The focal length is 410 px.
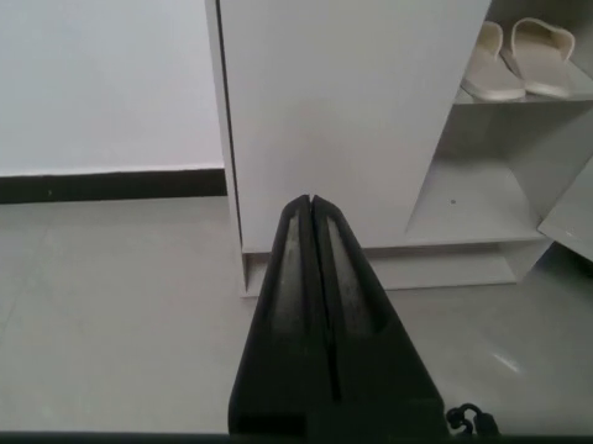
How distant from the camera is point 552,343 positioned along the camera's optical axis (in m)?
0.678

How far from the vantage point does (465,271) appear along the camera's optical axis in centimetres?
73.7

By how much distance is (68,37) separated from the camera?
57.8 centimetres

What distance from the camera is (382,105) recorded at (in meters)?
0.422

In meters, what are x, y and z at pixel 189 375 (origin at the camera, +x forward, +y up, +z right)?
(0.597, -0.233, -0.163)

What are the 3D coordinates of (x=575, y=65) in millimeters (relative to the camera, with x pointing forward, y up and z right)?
(551, 209, 371)

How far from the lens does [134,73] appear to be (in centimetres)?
62.7

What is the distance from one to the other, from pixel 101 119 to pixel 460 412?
2.394ft

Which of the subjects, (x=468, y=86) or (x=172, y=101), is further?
(x=172, y=101)

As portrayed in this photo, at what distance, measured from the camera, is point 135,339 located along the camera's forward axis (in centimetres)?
62.5

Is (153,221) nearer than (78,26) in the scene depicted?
No

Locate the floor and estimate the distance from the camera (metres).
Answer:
(69,322), 0.635 metres

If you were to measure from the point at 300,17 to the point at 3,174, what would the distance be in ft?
2.238

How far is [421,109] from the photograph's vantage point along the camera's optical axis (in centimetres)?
43.1

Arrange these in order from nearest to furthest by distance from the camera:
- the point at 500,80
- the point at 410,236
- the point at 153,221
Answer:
the point at 500,80 < the point at 410,236 < the point at 153,221

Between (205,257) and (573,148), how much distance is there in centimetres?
58.9

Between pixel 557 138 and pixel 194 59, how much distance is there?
1.807 feet

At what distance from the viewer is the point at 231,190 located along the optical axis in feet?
1.566
